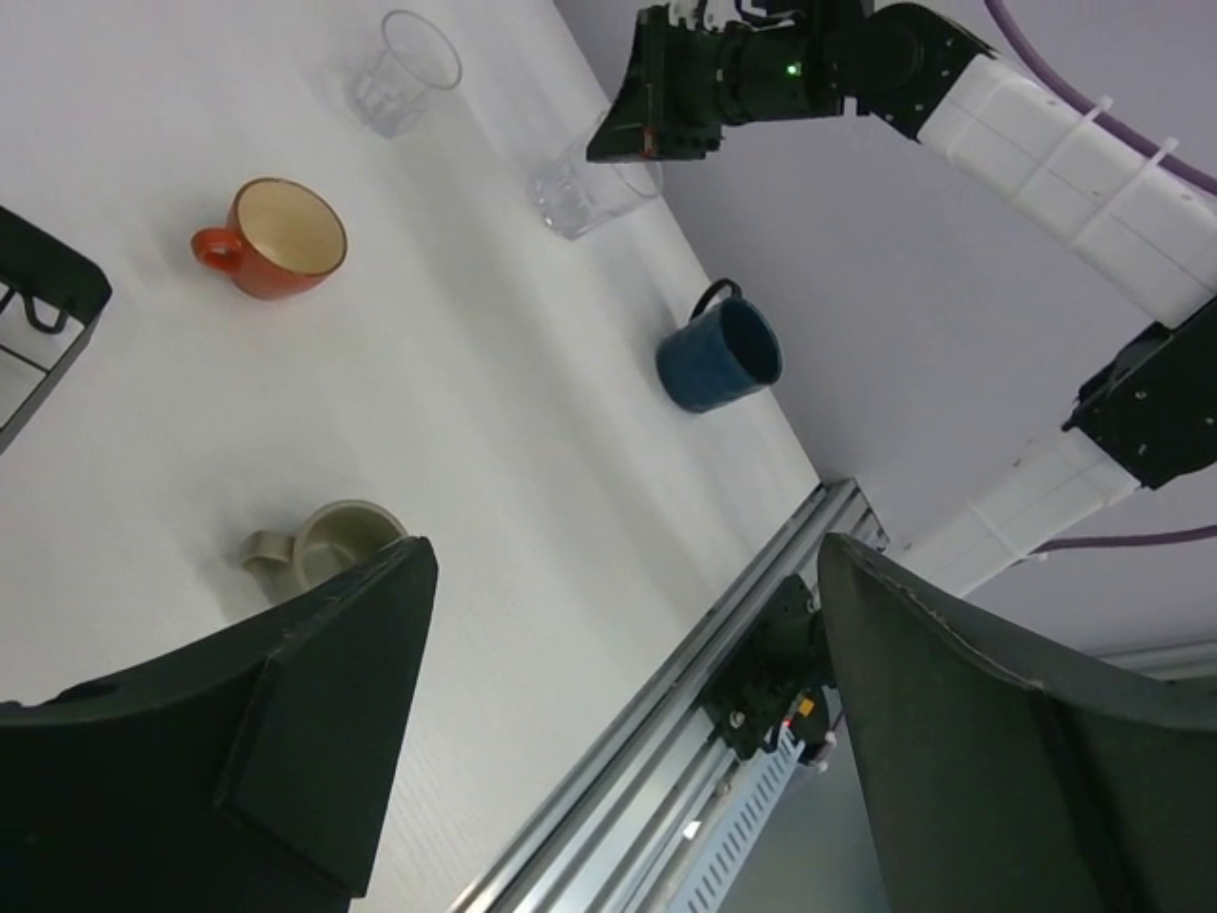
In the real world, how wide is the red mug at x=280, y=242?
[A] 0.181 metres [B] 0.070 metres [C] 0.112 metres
[B] 0.070 metres
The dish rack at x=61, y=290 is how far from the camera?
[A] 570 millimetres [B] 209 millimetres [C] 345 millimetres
[C] 345 millimetres
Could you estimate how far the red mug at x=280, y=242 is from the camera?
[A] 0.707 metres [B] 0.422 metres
[B] 0.422 metres
